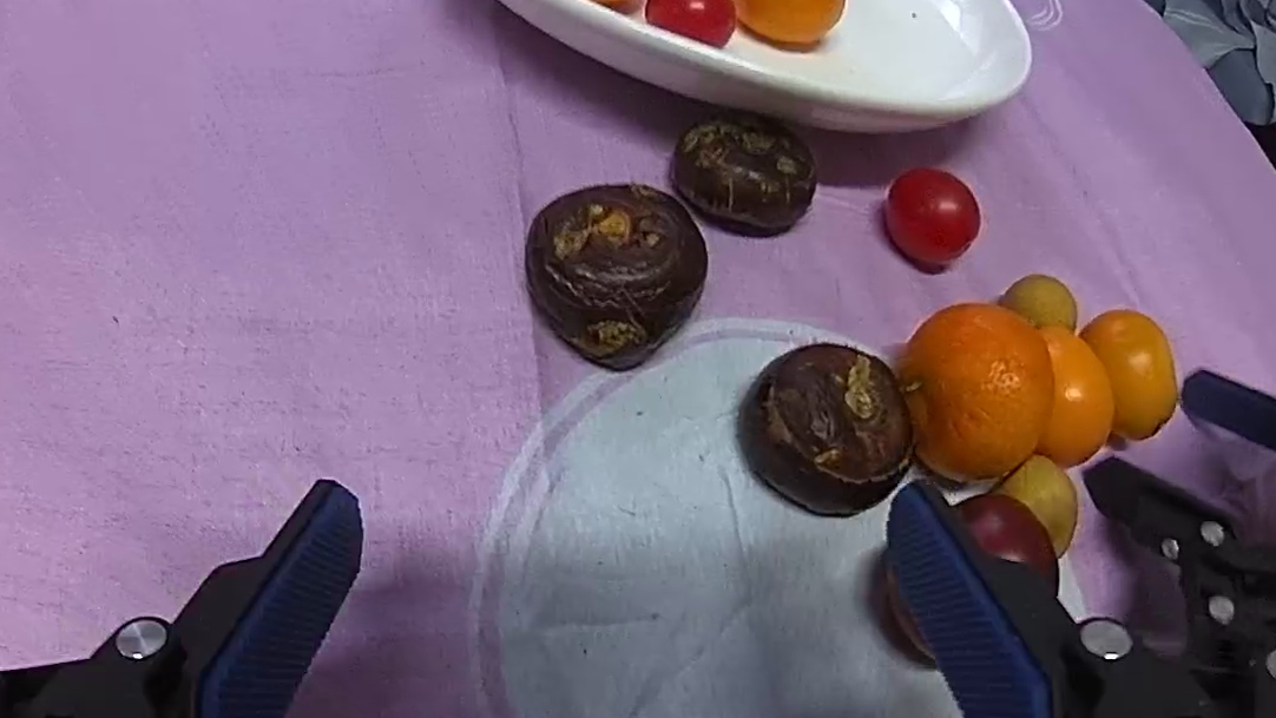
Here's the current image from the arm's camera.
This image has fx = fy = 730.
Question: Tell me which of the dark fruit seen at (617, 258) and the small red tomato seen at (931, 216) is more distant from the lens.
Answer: small red tomato

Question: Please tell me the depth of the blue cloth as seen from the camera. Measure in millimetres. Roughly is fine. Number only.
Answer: 761

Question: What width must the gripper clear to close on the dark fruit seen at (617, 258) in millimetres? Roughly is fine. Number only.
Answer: 44

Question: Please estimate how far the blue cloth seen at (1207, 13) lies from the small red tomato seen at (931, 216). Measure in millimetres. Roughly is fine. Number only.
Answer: 1042

